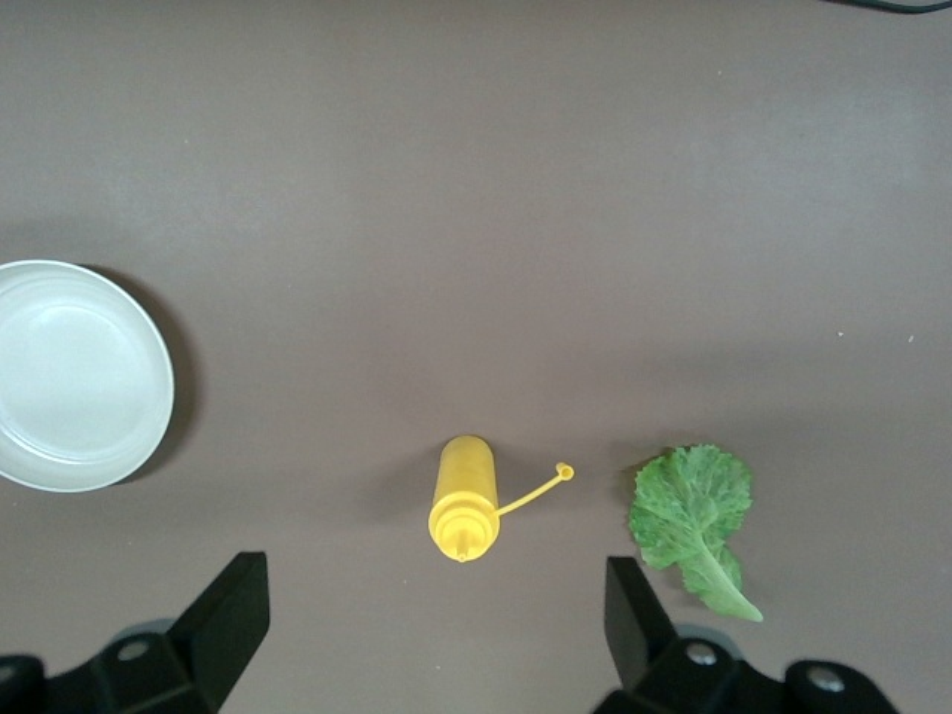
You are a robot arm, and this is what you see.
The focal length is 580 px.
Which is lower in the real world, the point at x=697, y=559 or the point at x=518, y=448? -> point at x=518, y=448
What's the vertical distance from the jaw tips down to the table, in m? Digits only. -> 0.347
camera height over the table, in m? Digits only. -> 0.498
